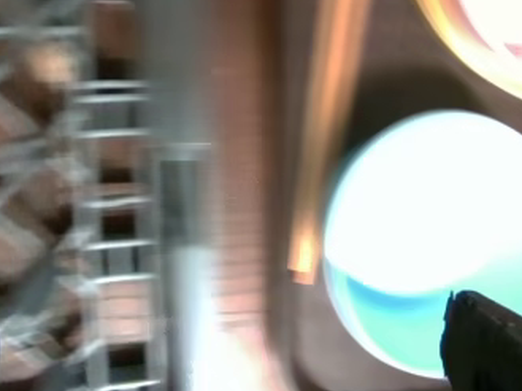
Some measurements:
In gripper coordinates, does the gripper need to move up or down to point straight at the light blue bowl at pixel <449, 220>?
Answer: down
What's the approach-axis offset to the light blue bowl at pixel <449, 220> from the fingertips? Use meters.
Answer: 0.162 m
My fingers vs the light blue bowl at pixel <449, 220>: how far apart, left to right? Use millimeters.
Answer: 129 mm right
